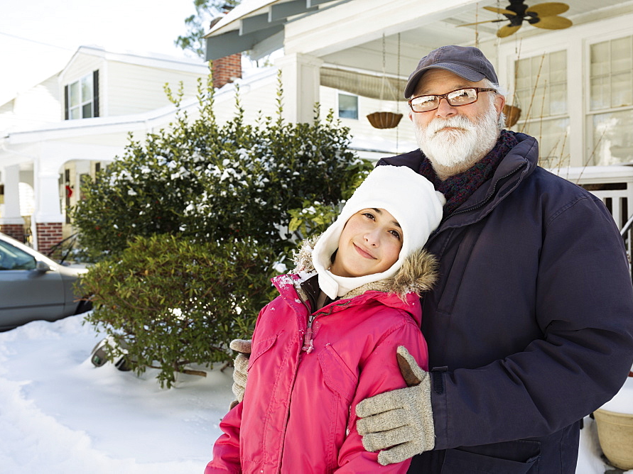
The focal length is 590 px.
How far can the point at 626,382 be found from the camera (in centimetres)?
366

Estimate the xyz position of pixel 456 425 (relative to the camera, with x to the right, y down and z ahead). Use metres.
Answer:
(0.35, 0.47, 1.46)

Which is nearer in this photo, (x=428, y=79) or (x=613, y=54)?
(x=428, y=79)

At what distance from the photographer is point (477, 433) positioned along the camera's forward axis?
146 cm

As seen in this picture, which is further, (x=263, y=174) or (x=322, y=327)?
(x=263, y=174)

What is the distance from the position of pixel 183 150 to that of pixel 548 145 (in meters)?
5.59

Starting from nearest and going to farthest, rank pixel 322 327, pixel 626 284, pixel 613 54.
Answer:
1. pixel 626 284
2. pixel 322 327
3. pixel 613 54

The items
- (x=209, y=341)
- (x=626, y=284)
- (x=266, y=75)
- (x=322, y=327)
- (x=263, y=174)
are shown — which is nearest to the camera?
(x=626, y=284)

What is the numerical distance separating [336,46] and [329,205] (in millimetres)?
2659

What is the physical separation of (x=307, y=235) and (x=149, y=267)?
138 cm

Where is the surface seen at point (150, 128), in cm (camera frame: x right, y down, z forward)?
(-440, -288, 1578)

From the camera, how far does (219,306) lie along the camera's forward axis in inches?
193

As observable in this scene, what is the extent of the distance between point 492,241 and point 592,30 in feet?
26.2

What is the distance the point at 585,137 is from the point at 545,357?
7.94m

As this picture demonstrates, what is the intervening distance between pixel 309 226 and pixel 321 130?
196cm

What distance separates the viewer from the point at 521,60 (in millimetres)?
9150

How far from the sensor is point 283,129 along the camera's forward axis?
769 centimetres

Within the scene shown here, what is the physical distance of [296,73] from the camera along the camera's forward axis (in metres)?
8.01

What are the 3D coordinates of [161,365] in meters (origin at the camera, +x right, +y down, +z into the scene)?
(-1.30, 1.08, 4.97)

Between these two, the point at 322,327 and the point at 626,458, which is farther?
the point at 626,458

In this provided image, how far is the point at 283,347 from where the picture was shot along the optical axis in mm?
1753

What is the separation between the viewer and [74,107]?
66.8 ft

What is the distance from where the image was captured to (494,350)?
1.61 meters
